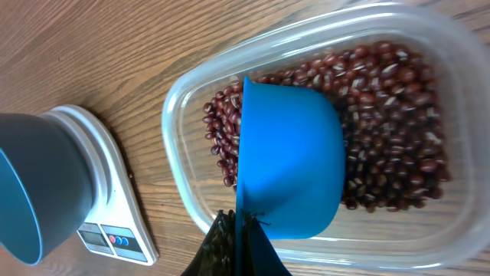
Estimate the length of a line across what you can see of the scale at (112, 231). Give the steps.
Actual span ≈ 22.1 cm
Opposite edges: (66, 105), (124, 260)
Span in the image = √((124 − 66)² + (260 − 105)²) = 165 px
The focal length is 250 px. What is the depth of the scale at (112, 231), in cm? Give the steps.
Distance from the camera = focal length × actual span ÷ span in the image = 250 × 22.1 ÷ 165 = 33.5 cm
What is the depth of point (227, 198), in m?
0.246
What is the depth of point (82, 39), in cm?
28.4
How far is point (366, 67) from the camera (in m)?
0.124
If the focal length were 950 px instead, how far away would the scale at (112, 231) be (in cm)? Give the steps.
Distance from the camera = focal length × actual span ÷ span in the image = 950 × 22.1 ÷ 165 = 127.2 cm
